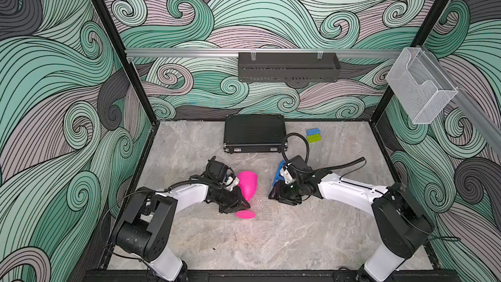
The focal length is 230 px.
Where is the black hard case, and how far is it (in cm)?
(259, 129), 120.3 cm
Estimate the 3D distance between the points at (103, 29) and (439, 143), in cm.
132.3
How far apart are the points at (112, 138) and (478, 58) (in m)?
1.292
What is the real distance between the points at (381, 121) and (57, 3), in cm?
139.5
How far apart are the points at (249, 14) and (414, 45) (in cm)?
67.2
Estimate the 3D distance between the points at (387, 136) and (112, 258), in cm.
129.3
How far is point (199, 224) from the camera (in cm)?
88.5
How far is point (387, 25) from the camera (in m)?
0.900
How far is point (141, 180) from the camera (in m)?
1.012
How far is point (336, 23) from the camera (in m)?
0.903
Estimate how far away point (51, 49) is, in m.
0.650
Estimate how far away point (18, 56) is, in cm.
55.9
